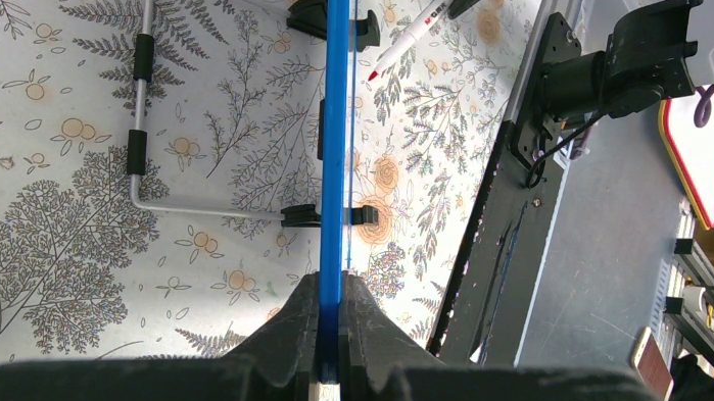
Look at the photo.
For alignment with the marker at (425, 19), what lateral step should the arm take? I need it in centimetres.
5.0 right

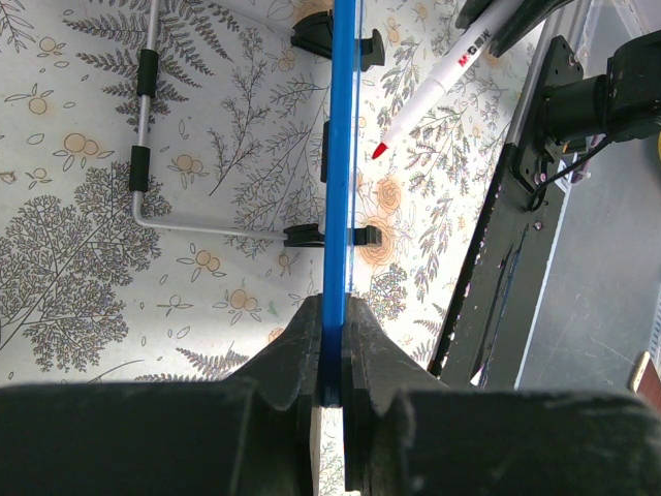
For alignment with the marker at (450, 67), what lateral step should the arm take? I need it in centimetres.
4.1 right

